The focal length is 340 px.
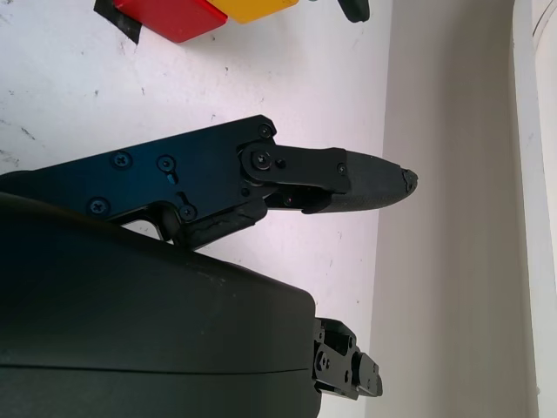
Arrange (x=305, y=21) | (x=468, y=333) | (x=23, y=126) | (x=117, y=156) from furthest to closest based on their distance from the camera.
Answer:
(x=468, y=333) > (x=305, y=21) > (x=23, y=126) > (x=117, y=156)

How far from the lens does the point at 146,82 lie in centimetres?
22.2

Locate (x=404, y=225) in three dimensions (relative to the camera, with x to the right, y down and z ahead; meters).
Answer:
(0.324, 0.041, 0.933)

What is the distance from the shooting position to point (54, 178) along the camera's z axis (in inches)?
2.68

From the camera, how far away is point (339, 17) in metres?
0.54

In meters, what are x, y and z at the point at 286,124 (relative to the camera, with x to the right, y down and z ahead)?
(0.001, -0.095, 0.384)

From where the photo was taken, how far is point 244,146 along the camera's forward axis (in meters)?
0.09

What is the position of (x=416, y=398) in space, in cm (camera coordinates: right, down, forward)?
(31.0, 44.7, 80.5)

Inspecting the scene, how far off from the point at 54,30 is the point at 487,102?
42.22 inches

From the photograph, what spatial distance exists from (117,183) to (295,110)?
352 mm

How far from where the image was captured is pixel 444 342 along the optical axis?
815 mm

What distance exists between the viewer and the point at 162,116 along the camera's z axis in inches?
9.17

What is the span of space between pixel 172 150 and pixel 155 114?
0.545 feet

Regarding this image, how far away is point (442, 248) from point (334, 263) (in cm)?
50.7

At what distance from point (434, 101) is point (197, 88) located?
0.95 meters

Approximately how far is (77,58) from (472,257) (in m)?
0.90

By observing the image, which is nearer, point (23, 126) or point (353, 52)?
point (23, 126)

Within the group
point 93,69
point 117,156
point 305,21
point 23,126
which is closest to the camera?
point 117,156

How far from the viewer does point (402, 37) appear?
104.7 centimetres

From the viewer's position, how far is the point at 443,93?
1.02 metres

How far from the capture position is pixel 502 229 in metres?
0.84

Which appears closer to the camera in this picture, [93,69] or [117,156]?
[117,156]
